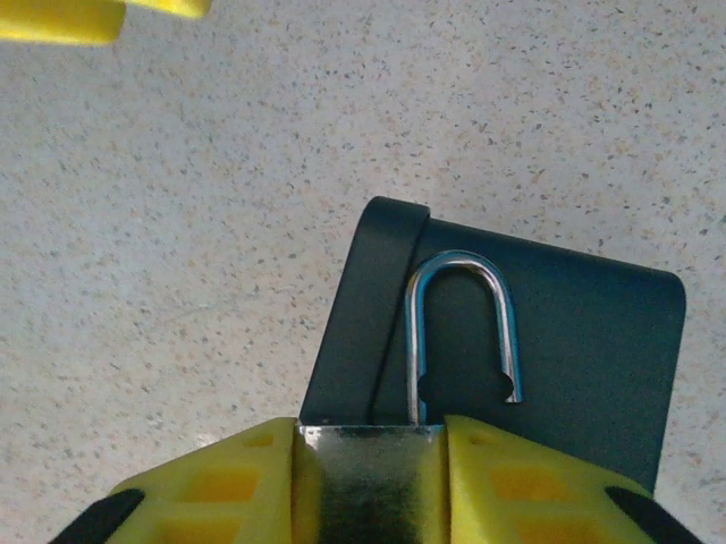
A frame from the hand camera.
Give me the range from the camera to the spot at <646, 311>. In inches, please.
3.8
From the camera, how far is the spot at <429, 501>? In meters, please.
0.078
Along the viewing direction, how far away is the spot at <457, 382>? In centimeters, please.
10.0
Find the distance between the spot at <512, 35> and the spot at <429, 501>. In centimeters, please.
25.6
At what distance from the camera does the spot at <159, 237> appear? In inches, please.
10.4
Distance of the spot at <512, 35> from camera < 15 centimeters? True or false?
false
